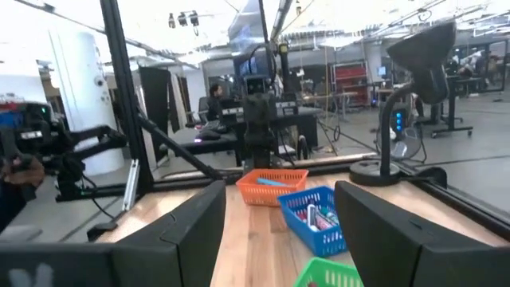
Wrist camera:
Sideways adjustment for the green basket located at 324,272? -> Approximately 0.068 meters to the right.
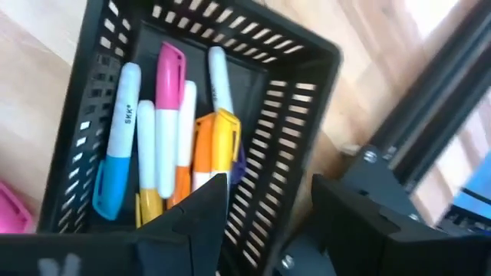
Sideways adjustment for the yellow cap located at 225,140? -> Approximately 0.024 meters to the left.
